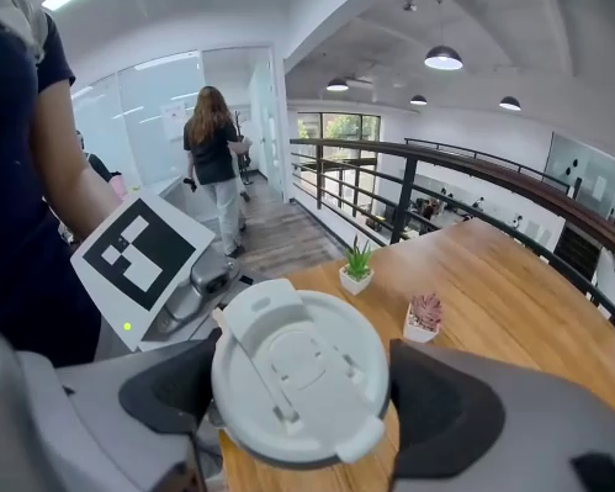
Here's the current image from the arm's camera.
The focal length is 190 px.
Operator: Between point (x=297, y=345) and the lid at (x=298, y=371), how far is it in centimetres?
Robot: 1.1
Operator: How far does the lid at (x=298, y=371) lie from the point of view of this shot in centimetres?
Robot: 6.8
Operator: Out of point (x=238, y=254) and point (x=383, y=358), which one is the farther away?
Robot: point (x=238, y=254)
Operator: Which one's nearer, point (x=302, y=217) or point (x=138, y=271)?
Robot: point (x=138, y=271)
